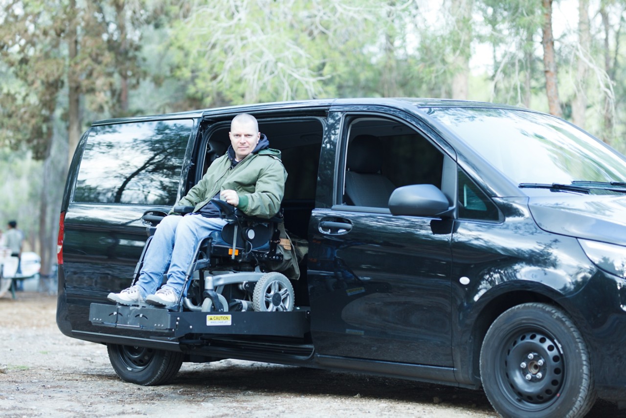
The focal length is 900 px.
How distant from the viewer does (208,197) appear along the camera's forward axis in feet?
21.8

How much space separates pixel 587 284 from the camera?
15.6ft

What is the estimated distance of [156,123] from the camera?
755 cm

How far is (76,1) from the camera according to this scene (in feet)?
71.2

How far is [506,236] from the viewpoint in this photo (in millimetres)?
5152

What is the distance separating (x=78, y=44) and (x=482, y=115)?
18.7 metres

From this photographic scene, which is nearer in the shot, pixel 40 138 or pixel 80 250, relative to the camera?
pixel 80 250

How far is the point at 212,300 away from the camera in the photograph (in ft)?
20.5

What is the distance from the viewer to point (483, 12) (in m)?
13.8

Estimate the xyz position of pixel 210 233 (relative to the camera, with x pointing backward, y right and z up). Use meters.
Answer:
(-6.31, -0.72, -0.17)

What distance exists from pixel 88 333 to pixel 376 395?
8.39 ft

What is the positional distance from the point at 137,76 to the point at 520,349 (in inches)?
745

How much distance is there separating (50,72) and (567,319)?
61.0 feet

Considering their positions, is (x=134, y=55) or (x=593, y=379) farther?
(x=134, y=55)

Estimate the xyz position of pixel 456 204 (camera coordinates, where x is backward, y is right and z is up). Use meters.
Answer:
(-5.46, 0.87, 0.03)

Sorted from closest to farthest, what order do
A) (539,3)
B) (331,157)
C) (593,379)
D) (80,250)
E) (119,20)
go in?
(593,379) < (331,157) < (80,250) < (539,3) < (119,20)

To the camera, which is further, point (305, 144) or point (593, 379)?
point (305, 144)

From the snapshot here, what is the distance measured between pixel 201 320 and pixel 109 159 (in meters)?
2.30

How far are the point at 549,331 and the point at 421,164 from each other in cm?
302

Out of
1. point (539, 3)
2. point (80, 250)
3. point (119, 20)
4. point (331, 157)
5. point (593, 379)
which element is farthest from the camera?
point (119, 20)

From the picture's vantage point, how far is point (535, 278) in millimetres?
4941

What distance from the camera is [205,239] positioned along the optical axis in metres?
6.31

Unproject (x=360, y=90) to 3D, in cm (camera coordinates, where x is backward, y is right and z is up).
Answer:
(-2553, 136, 338)
